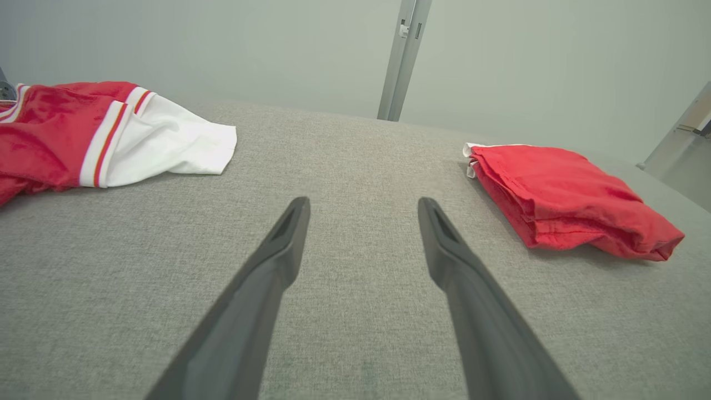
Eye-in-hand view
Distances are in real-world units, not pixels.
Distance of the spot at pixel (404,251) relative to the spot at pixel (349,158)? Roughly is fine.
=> Around 5 inches.
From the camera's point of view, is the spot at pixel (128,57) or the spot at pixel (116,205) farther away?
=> The spot at pixel (128,57).
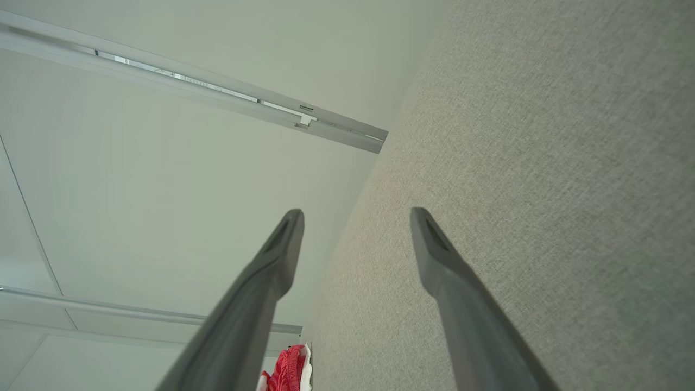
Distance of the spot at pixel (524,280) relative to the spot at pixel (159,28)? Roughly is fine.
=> Around 30 inches.
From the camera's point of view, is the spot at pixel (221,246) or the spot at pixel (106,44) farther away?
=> The spot at pixel (221,246).
